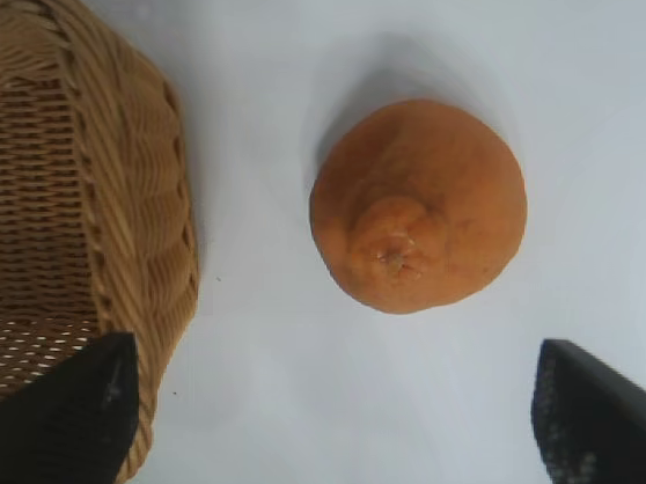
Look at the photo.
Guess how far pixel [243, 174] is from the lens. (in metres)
0.278 metres
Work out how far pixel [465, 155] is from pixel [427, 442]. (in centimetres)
14.6 centimetres
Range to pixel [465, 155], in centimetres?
20.8 centimetres
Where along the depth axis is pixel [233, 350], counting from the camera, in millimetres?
302 millimetres
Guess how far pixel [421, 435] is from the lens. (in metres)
0.284 metres
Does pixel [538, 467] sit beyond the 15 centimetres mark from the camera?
yes
